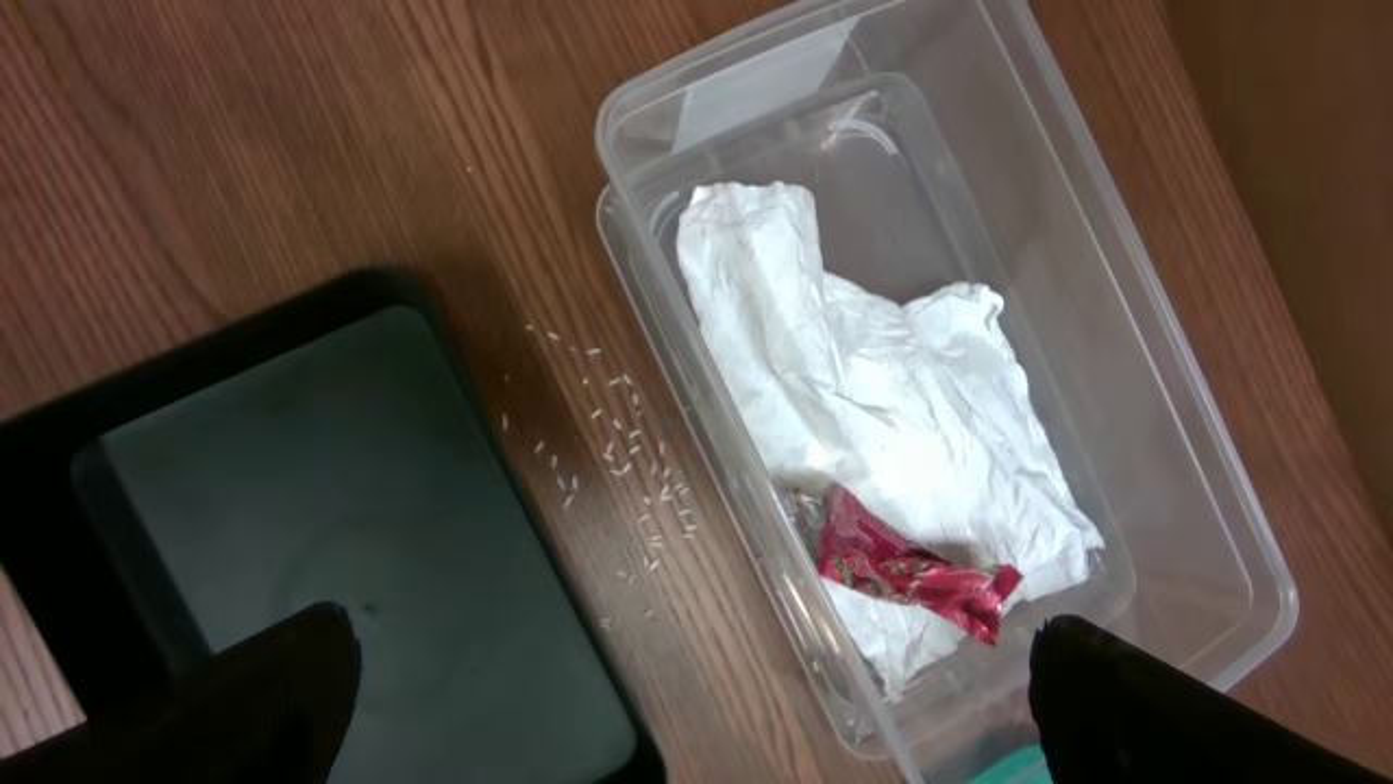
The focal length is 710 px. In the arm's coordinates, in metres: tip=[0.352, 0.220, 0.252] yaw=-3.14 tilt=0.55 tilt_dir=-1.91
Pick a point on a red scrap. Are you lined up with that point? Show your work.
Red scrap: at (904, 571)
Spot straight below the gripper: (590, 492)
Offset right in the picture ~ 0.149 m
Offset up in the picture ~ -0.036 m
Picture right, in the arm's axes = (cos(yaw), sin(yaw)) = (cos(-3.14), sin(-3.14)) = (-1.000, -0.002)
Picture up, in the arm's axes = (-sin(yaw), cos(yaw)) = (0.002, -1.000)
Move = offset right * picture right + offset up * picture up = 0.149 * (-1.000, -0.002) + (-0.036) * (0.002, -1.000) = (-0.149, 0.036) m
New position = tip + move = (0.352, 0.220) + (-0.149, 0.036) = (0.203, 0.256) m
Length of the move = sqrt((-0.149)**2 + 0.036**2) = 0.153 m
Lined up (within 0.02 m)? 0.153 >= 0.02, so no
